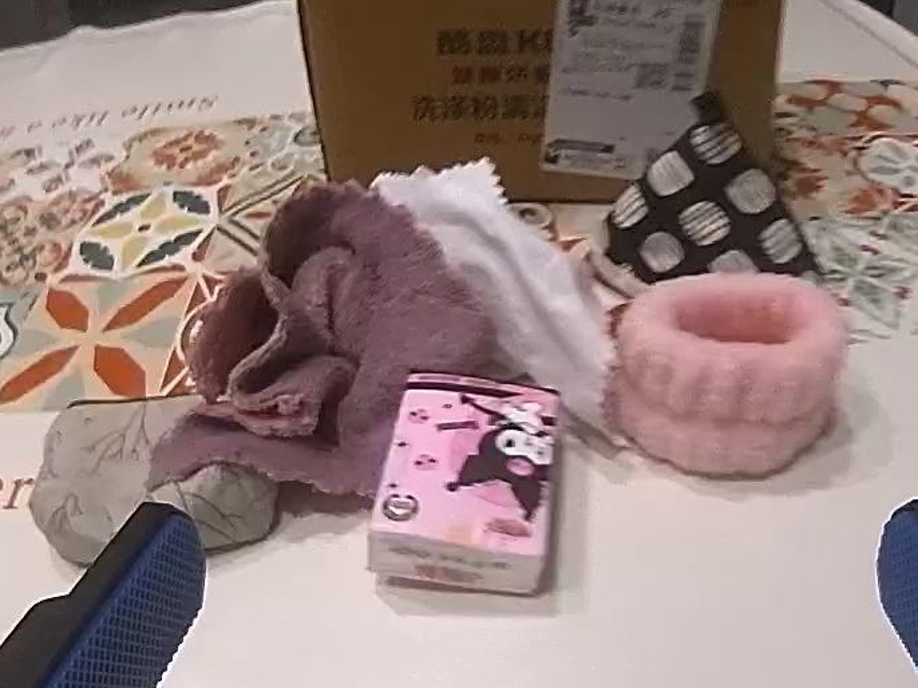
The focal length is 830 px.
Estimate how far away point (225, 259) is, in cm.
39.0
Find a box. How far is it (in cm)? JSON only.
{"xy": [447, 42], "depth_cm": 37.2}
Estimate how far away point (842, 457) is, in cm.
27.8
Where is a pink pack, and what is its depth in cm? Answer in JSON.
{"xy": [475, 482], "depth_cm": 23.8}
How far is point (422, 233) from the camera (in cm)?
29.2
